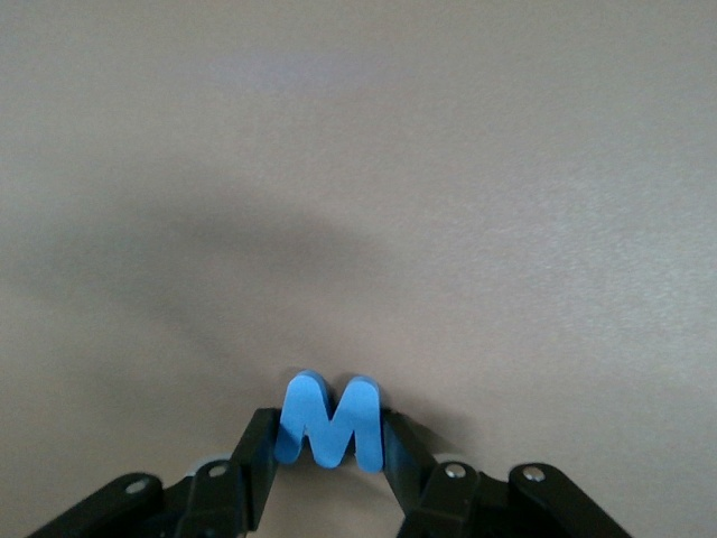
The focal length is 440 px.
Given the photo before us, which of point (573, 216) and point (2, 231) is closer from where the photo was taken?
point (573, 216)

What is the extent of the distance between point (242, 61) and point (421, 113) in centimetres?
6.9

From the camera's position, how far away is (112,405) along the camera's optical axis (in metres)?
0.17

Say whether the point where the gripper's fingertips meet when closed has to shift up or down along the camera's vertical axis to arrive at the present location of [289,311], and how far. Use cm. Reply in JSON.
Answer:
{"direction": "up", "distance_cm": 4.5}

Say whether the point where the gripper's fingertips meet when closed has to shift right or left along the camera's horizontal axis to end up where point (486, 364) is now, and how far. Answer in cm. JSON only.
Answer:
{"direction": "right", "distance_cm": 5.5}

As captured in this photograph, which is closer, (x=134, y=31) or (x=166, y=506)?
(x=166, y=506)

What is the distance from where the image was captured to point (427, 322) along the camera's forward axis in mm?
154

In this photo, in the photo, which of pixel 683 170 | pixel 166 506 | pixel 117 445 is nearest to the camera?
pixel 166 506

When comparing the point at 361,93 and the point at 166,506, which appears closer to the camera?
the point at 166,506

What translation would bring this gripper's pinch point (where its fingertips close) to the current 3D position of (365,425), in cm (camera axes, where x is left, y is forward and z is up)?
(-1.2, -1.7, 0.7)

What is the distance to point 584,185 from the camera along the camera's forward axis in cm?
14.8

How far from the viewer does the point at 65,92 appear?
0.544ft

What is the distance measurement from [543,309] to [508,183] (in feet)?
0.15

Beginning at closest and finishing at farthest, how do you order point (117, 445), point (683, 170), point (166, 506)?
point (166, 506) < point (683, 170) < point (117, 445)

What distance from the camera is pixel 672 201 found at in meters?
0.14

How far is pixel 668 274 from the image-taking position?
14.6 centimetres

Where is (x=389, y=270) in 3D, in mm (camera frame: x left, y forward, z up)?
(-10, 155, 0)

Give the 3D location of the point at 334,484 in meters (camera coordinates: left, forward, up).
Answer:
(0.010, 0.158, -0.079)

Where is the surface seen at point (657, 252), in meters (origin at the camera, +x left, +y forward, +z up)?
(-0.100, 0.146, 0.006)

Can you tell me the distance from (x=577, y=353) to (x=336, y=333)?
0.276 ft

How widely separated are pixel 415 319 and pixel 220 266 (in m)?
0.07

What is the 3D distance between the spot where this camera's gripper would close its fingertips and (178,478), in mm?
63

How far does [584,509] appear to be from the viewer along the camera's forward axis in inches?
3.81

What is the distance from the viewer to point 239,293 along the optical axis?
160mm

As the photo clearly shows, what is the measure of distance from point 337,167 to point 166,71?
0.07 meters

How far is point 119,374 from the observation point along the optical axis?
0.17 m

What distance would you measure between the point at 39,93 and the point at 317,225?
0.12 m
